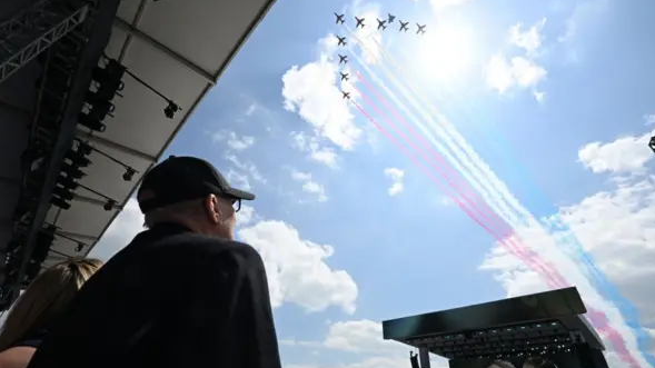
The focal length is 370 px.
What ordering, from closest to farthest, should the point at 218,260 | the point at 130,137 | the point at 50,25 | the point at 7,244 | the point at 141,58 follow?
the point at 218,260, the point at 50,25, the point at 141,58, the point at 130,137, the point at 7,244

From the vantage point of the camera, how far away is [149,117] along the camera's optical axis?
27.4ft

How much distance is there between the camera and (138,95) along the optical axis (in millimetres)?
7908

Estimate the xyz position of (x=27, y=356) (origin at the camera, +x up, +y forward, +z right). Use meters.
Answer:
(-0.73, 1.60, -1.27)

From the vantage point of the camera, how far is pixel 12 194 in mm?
10032

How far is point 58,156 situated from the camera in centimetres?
812

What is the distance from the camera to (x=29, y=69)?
698 centimetres

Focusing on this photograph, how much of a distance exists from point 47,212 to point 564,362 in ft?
64.7

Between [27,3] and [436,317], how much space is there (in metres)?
20.5

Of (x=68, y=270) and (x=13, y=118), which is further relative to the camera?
(x=13, y=118)

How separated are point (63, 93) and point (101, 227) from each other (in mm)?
6758

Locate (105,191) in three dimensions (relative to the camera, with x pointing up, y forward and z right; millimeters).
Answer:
(-216, 10565, -6284)

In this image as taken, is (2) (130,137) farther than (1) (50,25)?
Yes

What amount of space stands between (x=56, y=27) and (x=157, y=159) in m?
4.49

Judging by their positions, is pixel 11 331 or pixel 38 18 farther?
pixel 38 18

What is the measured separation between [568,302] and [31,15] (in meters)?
19.8

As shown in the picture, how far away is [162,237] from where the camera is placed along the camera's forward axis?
114 cm

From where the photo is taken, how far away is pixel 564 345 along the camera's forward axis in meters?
23.2

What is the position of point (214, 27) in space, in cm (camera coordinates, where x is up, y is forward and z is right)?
(290, 682, -210)

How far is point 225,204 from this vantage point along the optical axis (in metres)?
1.48

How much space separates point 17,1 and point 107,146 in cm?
358

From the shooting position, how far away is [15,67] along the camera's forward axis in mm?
5065

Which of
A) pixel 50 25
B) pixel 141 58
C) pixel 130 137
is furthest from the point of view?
pixel 130 137
